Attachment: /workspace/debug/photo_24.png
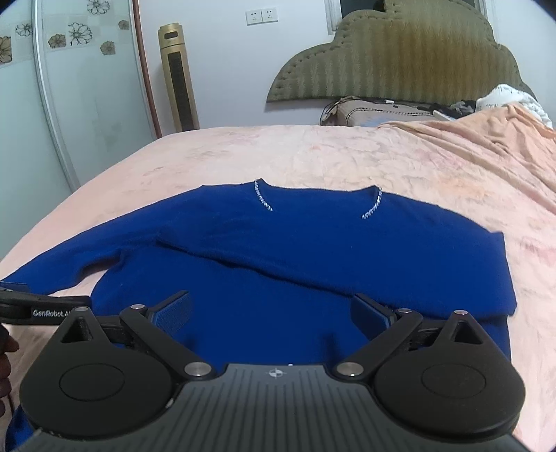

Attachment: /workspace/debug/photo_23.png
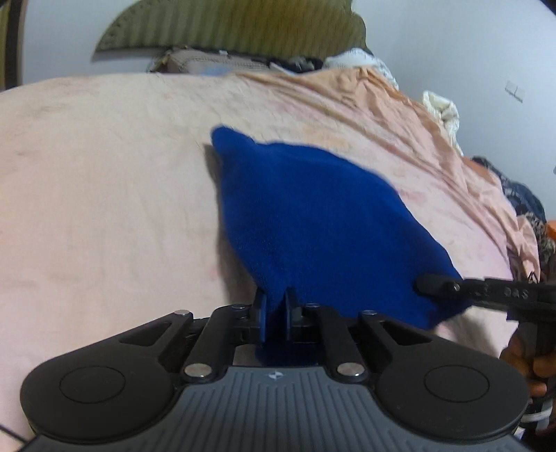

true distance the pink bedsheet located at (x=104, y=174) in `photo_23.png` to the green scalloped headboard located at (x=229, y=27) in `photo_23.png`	135 centimetres
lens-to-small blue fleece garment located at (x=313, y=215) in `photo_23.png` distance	22 centimetres
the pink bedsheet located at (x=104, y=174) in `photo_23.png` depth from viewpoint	22 centimetres
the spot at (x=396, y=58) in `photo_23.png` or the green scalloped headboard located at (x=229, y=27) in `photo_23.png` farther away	the spot at (x=396, y=58) in `photo_23.png`
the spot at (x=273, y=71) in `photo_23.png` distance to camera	104 centimetres
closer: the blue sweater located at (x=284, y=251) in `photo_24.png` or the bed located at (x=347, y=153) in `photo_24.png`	the blue sweater
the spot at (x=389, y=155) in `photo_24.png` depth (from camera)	47 centimetres
